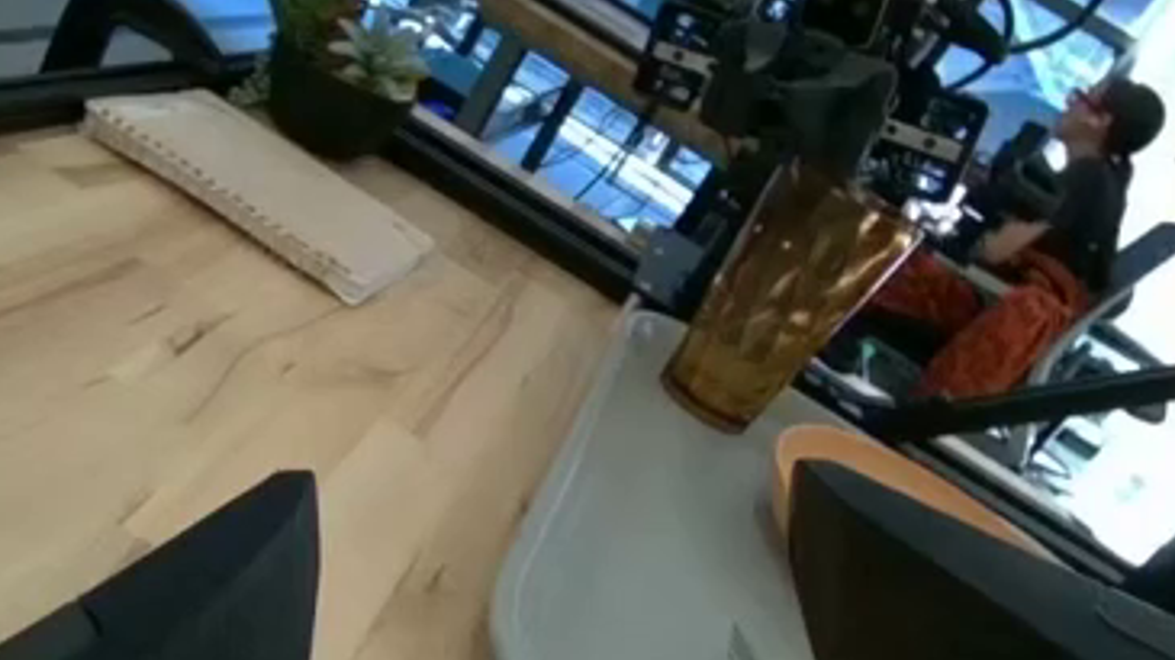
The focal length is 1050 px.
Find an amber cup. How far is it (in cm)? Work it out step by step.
Position in the image: (825, 239)
Endpoints: (703, 421), (857, 191)
Size in pixels = √((857 - 703)² + (421 - 191)²) = 277 px
Actual size ≈ 16.5 cm
Distance from the camera = focal length · actual size / size in pixels = 1050 · 16.5 / 277 = 62.5 cm
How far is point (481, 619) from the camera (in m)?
0.376
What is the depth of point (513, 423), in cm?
51.9
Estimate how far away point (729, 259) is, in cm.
63.8
